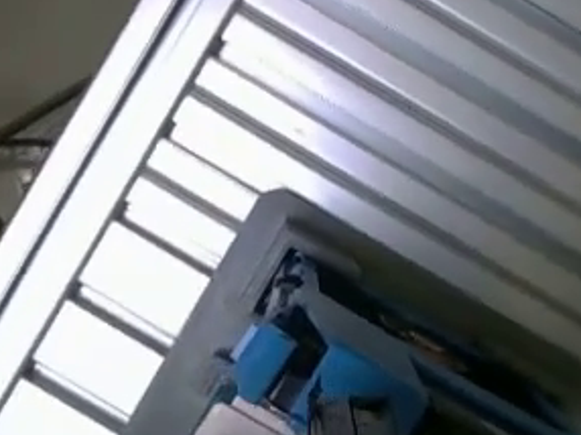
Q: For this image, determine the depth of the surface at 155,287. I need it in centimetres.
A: 34.3
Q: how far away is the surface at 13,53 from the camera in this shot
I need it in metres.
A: 1.103
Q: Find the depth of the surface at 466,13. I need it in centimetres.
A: 33.9
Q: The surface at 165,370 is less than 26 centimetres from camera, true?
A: No
